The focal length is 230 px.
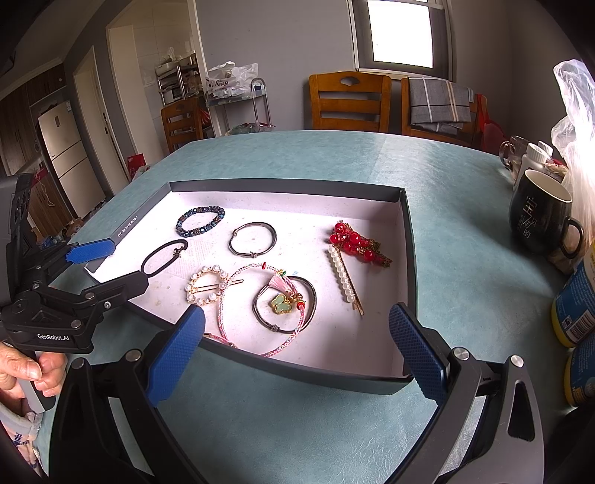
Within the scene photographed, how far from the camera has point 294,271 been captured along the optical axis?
188 millimetres

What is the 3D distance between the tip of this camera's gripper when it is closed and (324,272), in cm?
6.1

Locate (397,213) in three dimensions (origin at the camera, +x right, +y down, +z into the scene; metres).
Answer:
(0.100, -0.030, 0.204)

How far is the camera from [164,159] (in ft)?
1.72

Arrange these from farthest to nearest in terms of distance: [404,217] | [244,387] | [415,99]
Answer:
1. [415,99]
2. [404,217]
3. [244,387]

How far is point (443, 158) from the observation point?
0.34 meters

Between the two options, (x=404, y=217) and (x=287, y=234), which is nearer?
(x=404, y=217)

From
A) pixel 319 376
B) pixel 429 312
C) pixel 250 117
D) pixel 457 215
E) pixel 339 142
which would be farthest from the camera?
pixel 250 117

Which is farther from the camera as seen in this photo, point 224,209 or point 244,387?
point 224,209

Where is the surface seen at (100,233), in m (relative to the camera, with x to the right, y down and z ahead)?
(-0.342, -0.020, 0.296)

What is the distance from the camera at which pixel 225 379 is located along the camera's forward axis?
0.13 m

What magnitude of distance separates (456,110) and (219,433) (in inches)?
46.52

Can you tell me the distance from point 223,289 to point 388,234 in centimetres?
15.7

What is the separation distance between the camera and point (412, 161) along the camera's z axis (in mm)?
334

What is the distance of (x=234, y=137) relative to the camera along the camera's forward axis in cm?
54.8

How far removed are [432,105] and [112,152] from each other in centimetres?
358.1

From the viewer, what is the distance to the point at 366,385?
0.09 metres

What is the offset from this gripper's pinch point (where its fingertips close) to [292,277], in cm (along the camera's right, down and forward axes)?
(-0.2, -1.1, 5.0)

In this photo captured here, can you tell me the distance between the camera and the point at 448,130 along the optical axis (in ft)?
2.50

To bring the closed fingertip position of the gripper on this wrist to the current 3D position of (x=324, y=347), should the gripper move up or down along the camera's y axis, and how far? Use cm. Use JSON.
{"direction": "down", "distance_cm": 3.0}

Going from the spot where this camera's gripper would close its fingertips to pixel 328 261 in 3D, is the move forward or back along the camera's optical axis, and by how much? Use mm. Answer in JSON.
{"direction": "forward", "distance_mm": 62}

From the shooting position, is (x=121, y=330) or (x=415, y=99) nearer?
(x=121, y=330)

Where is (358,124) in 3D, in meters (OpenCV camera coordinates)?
(0.325, -0.605, 1.018)

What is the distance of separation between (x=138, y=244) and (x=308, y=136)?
1.307ft

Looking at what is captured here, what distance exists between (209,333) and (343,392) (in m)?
0.10

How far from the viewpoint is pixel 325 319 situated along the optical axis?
0.15m

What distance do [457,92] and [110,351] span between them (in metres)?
1.27
